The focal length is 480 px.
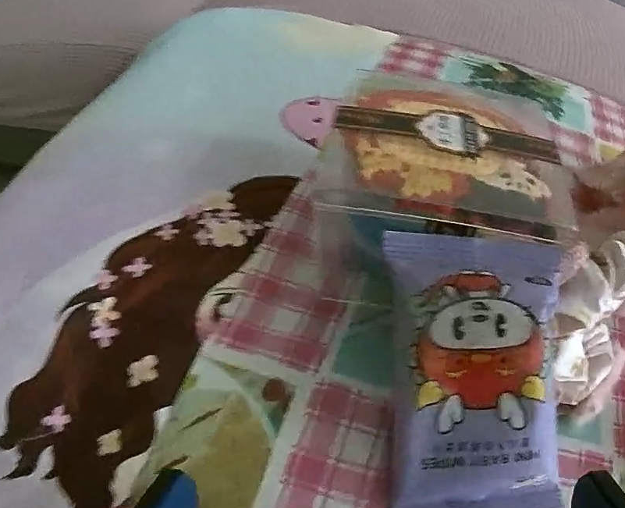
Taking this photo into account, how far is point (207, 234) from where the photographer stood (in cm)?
22.3

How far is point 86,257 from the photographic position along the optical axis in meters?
0.209

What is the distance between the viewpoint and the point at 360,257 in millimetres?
183

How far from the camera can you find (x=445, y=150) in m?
0.175

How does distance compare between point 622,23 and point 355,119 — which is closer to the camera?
point 355,119

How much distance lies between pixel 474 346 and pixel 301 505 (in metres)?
0.078

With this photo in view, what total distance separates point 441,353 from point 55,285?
0.170m

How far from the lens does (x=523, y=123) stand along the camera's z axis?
19.5cm

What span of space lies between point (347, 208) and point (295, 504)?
0.337ft

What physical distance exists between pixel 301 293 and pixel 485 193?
0.290 feet

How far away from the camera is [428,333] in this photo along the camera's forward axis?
0.147 metres

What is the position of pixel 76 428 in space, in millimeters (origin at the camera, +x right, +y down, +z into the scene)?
(-95, 62, 162)

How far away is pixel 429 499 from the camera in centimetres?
13.6

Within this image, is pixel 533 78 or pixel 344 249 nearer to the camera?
pixel 344 249

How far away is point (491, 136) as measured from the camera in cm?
18.4

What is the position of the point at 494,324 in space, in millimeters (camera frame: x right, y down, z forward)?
(57, 21, 141)

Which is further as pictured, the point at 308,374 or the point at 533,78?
the point at 533,78

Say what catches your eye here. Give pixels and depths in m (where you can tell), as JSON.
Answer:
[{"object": "crumpled pink satin cloth", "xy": [603, 290], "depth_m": 0.147}, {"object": "clear snack packet", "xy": [447, 158]}]
